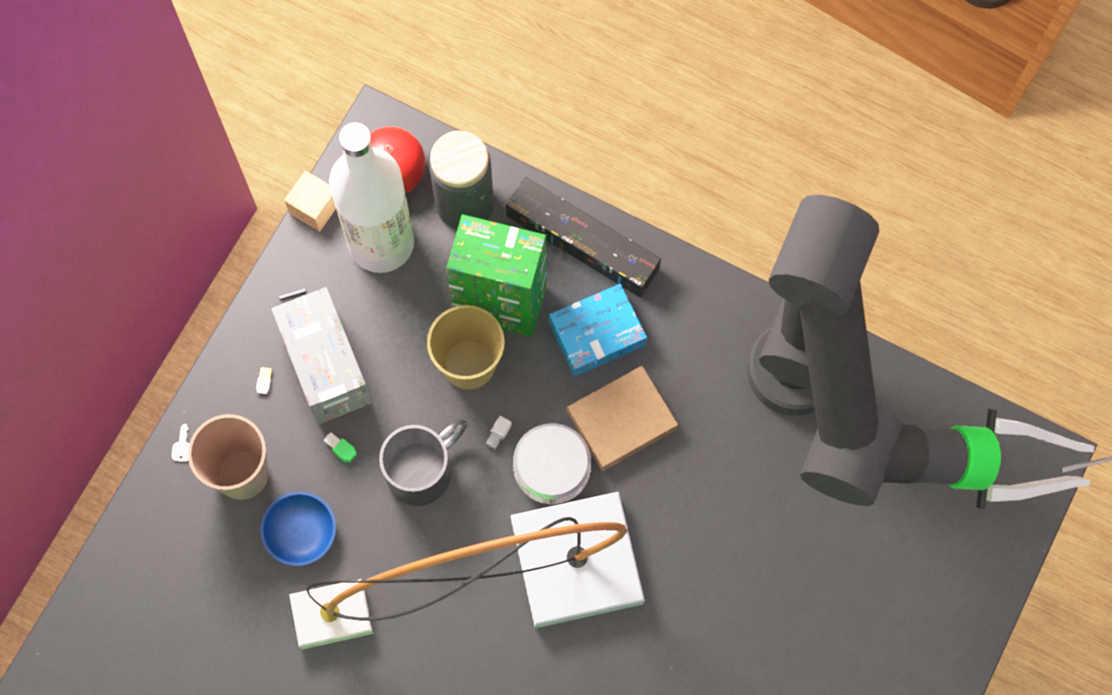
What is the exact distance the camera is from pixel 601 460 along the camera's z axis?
2037mm

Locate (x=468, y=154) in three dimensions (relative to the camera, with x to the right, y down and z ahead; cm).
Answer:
(-9.5, -21.0, 201.2)

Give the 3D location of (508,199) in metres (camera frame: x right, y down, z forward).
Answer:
(-0.055, -0.172, 2.150)

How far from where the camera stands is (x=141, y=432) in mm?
2868

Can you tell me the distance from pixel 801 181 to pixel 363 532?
1.230 m

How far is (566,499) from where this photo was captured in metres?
2.030

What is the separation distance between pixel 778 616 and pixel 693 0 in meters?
1.386

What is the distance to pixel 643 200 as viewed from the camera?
2.984 meters

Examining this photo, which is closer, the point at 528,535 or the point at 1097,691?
the point at 528,535

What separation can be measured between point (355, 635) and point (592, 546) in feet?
0.893

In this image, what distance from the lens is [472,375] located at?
1.998 metres

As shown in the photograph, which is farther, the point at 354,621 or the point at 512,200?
the point at 512,200

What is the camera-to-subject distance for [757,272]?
294.8 centimetres

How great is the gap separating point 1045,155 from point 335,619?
1.576 m

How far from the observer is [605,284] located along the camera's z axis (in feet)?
6.956

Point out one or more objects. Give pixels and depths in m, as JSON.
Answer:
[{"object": "mug", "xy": [419, 462], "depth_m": 2.054}]

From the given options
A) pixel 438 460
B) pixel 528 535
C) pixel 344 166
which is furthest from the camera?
pixel 438 460

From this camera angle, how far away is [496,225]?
6.427 ft
